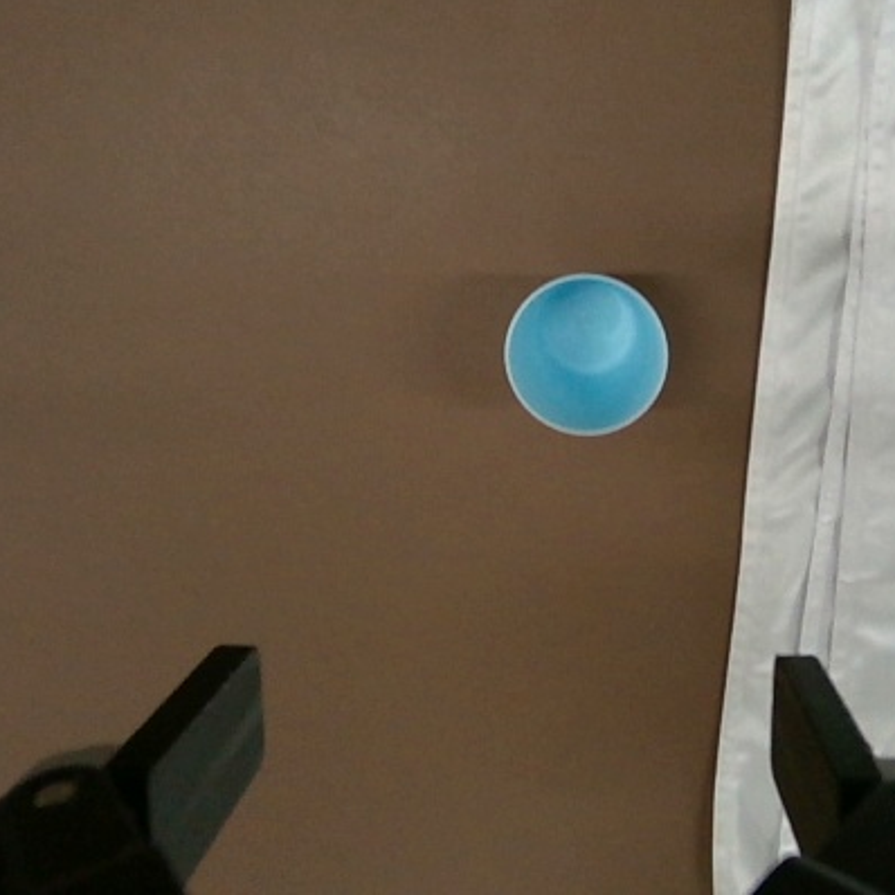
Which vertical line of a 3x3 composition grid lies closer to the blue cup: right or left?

Right

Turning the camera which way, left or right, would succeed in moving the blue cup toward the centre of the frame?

Right

